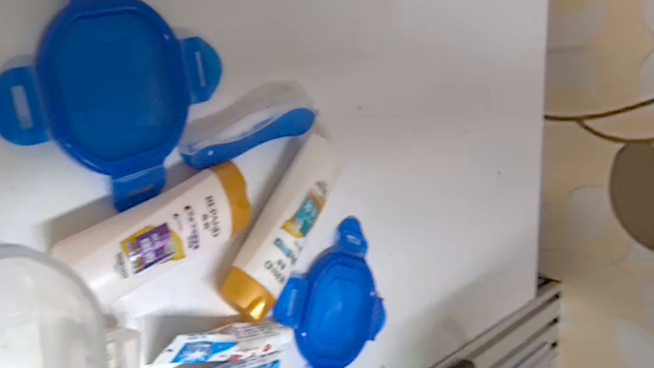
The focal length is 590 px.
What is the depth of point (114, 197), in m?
0.317
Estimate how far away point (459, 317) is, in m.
0.569
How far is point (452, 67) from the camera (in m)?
0.502
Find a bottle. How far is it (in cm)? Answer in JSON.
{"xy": [131, 248], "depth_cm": 30.6}
